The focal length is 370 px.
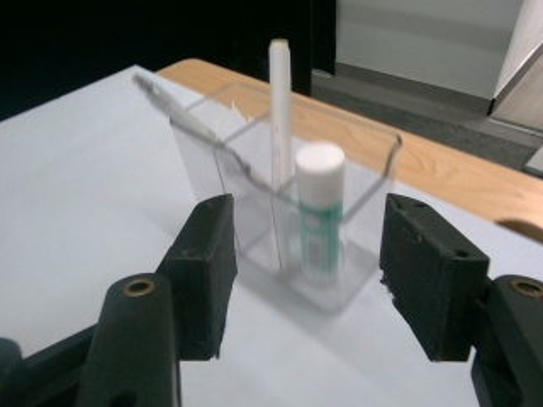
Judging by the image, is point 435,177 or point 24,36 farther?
point 24,36

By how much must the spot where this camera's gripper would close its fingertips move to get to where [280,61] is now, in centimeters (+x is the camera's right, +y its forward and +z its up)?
(-0.5, 10.1, 8.8)

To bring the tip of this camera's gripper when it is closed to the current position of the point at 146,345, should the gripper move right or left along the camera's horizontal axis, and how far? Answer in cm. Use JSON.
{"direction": "left", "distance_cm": 2.8}

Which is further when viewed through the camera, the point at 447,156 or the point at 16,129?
the point at 16,129

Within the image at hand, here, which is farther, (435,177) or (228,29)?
(228,29)

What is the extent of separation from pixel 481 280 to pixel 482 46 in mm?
1600

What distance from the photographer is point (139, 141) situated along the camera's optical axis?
0.41m

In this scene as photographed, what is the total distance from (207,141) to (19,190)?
262 mm

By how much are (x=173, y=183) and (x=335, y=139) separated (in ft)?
0.59

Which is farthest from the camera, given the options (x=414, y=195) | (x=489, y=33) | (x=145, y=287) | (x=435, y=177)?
(x=489, y=33)

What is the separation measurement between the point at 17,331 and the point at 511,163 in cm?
143.2

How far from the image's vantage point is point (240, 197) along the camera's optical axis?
0.22 m

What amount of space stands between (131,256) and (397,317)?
0.20 metres

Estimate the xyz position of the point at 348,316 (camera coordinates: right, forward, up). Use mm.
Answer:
(48, 229, -70)

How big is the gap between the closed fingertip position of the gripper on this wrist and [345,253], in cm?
9.0

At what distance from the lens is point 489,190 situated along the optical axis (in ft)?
1.06

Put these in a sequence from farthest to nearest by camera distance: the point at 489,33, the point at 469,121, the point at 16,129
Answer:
the point at 469,121 → the point at 489,33 → the point at 16,129

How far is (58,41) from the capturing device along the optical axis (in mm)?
911

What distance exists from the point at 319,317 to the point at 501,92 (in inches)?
63.60

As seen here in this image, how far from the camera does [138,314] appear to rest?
60 millimetres

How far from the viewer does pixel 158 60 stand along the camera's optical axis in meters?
1.17

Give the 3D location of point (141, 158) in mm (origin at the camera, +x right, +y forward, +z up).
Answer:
(-133, 381, 46)

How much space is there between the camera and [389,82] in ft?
5.54

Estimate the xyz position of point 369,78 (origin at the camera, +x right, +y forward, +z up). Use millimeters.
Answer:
(466, 1750, 596)

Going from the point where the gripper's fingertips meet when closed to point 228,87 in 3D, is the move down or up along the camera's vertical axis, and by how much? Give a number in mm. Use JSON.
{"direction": "up", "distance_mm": 86}

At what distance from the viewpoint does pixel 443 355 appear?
0.247 ft

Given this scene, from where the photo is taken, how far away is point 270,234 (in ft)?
0.72
